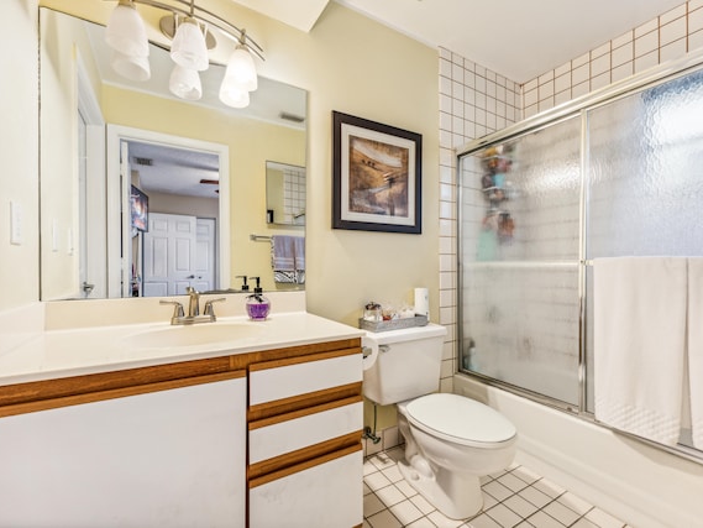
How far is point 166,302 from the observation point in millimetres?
1247

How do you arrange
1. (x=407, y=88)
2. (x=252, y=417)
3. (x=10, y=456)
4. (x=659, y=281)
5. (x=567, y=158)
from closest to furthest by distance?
1. (x=10, y=456)
2. (x=252, y=417)
3. (x=659, y=281)
4. (x=567, y=158)
5. (x=407, y=88)

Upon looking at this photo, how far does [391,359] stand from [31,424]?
3.84 ft

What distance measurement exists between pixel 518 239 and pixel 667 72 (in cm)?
85

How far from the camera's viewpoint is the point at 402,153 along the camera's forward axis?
1.81m

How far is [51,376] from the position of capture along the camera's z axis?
72 centimetres

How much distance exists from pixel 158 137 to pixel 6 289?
703mm

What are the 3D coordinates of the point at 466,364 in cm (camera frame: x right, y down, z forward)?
(72, 62, 202)

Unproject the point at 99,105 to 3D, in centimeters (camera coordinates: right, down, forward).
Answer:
(-89, -56, 122)

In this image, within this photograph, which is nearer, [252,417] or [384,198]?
[252,417]

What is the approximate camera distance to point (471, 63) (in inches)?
82.4

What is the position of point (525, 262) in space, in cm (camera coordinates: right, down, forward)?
(92, -1, 170)

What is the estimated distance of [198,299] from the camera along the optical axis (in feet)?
4.28

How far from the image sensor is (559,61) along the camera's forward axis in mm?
2067

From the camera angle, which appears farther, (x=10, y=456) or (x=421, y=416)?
(x=421, y=416)

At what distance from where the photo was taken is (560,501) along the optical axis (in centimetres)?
138

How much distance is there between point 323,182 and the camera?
62.8 inches

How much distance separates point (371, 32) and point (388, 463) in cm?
223

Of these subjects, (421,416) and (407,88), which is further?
(407,88)

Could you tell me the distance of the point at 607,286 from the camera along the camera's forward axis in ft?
4.27

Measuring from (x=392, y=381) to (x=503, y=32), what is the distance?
198cm

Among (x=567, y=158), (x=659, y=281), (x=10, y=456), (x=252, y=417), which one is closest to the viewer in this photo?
(x=10, y=456)

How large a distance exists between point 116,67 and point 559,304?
2.06 metres
